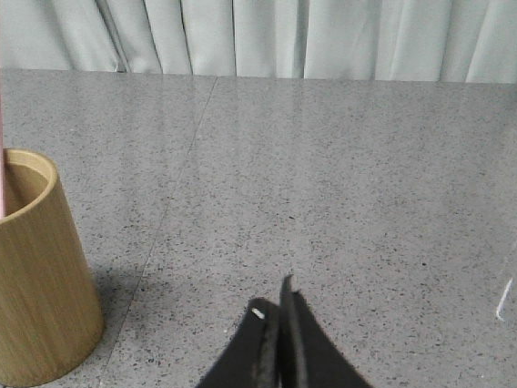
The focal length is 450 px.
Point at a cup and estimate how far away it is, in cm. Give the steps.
Location: (42, 322)
Edges: (42, 155), (42, 382)
Span in pixels = 382 - 155 = 227 px
Actual span ≈ 14.5 cm
Distance from the camera = focal length * actual span / span in pixels = 450 * 14.5 / 227 = 28.7 cm
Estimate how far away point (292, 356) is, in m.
0.09
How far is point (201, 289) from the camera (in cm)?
36.0
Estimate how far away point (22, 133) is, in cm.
56.2
